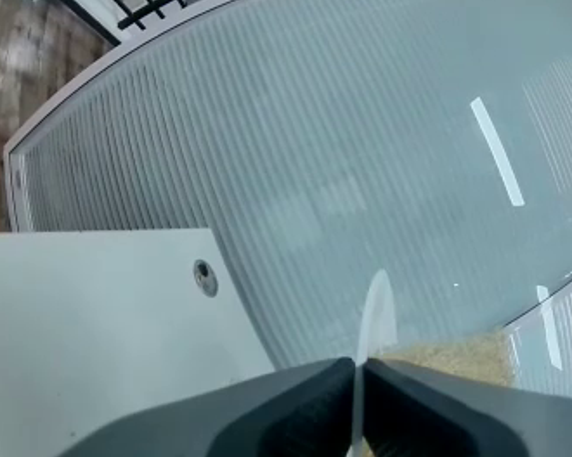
### What distance separates the point at (x=191, y=279) from the camera, in meters?
0.402 metres.

### Give me the depth of the point at (x=267, y=244). Use meters.
0.568 metres.

### The point at (x=186, y=163) — depth, in meters?
0.602 metres.

